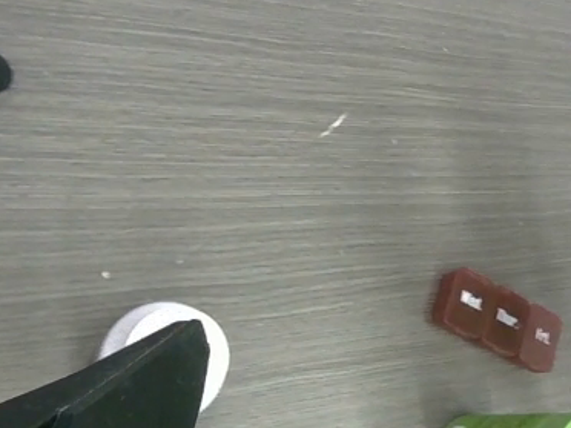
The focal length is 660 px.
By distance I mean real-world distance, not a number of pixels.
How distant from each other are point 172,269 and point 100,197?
0.050 m

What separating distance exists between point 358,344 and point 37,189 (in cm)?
18.4

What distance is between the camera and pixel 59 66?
36.7 centimetres

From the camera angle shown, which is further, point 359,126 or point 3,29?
point 359,126

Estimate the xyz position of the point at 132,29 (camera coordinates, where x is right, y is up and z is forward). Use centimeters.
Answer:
(-8.0, 10.0, 38.6)

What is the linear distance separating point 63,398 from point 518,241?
38.9 cm

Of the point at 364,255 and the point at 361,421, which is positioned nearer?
the point at 361,421

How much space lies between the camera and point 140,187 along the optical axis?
1.191 ft

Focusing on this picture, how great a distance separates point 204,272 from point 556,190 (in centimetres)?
26.5

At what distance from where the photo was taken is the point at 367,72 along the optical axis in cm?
43.4

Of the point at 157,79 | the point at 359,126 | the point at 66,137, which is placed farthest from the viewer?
the point at 359,126

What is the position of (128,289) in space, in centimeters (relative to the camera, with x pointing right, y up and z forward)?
(-7.6, -3.8, 34.7)

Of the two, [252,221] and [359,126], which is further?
[359,126]

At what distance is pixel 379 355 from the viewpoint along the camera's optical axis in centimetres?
38.2

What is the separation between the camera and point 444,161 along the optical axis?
43.5cm

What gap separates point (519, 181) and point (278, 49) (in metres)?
0.189

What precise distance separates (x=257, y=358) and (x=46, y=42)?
0.195 metres

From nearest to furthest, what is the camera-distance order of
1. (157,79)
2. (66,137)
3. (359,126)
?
(66,137) → (157,79) → (359,126)

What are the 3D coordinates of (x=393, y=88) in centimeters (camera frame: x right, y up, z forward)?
(7.2, 8.3, 43.7)

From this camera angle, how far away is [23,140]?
0.351 m

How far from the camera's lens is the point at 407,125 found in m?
0.433

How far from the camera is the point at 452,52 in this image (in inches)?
18.25

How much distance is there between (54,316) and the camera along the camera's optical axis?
1.091 feet
